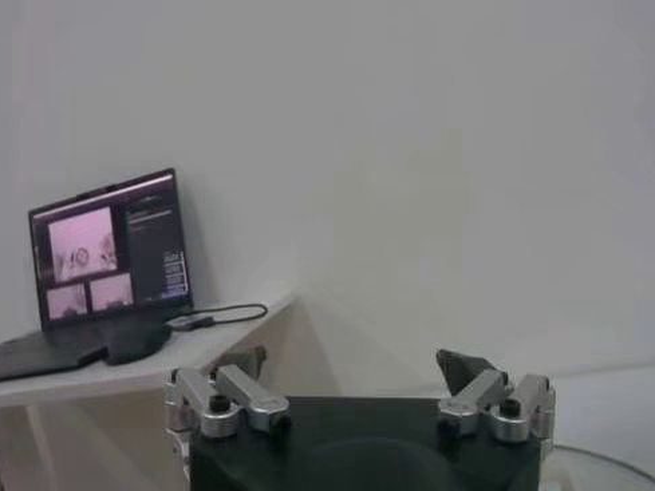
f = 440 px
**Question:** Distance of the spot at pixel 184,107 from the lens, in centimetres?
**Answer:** The depth is 83.4 cm.

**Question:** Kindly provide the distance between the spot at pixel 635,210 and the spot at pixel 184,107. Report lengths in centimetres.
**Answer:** Around 76.4 cm, point to point.

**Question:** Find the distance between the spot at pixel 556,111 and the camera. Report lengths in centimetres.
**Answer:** About 63.1 cm from the camera.

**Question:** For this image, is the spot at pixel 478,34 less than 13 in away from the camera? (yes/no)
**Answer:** no

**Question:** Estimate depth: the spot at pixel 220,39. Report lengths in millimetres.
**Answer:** Depth: 797 mm.

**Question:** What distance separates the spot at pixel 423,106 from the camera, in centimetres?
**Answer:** 69.1 cm from the camera.

